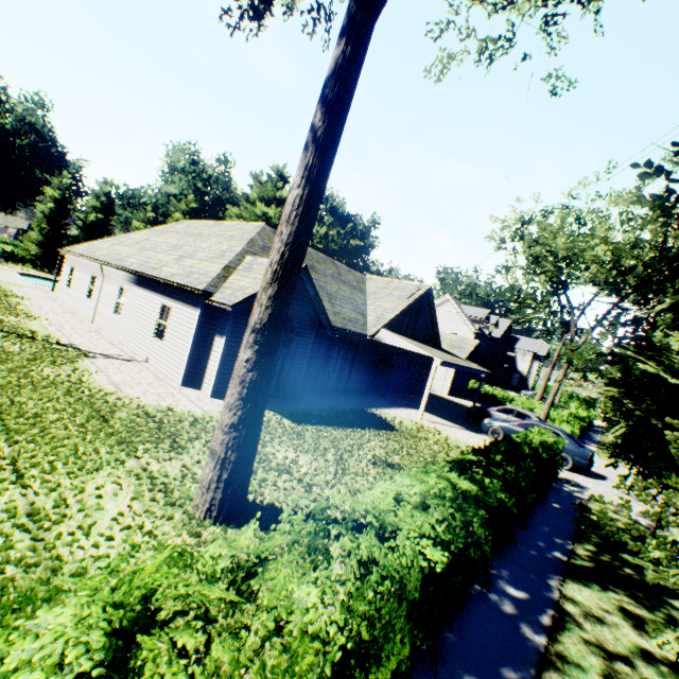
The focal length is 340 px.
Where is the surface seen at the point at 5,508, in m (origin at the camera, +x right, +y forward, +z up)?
(-4.41, 4.49, -2.24)

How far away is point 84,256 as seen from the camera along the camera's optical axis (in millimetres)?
21016

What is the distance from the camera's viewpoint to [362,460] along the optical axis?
380 inches

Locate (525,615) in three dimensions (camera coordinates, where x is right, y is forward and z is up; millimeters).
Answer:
(2824, 5148, -4191)

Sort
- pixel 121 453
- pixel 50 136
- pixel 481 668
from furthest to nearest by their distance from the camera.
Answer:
pixel 50 136
pixel 121 453
pixel 481 668

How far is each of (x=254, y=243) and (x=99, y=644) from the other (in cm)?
1614

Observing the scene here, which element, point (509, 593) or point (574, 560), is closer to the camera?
point (509, 593)

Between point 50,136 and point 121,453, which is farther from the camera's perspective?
point 50,136

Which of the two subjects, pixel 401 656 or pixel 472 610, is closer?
pixel 401 656

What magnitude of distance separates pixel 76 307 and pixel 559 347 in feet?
140

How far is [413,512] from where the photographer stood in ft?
12.7

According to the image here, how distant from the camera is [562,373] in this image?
23.4 meters

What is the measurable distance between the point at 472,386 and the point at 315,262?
25.3 m

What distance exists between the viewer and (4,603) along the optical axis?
162 centimetres

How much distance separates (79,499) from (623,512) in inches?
597

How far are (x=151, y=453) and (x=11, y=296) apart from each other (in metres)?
19.9

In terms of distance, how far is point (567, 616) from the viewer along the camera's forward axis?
5.38 metres

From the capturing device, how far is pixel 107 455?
644cm

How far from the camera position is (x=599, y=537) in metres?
8.82

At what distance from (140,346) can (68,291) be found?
13377 millimetres

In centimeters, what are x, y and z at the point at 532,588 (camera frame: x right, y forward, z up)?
(333, 588, -431)

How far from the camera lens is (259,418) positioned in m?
5.55

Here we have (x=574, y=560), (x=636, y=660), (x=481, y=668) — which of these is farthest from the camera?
(x=574, y=560)
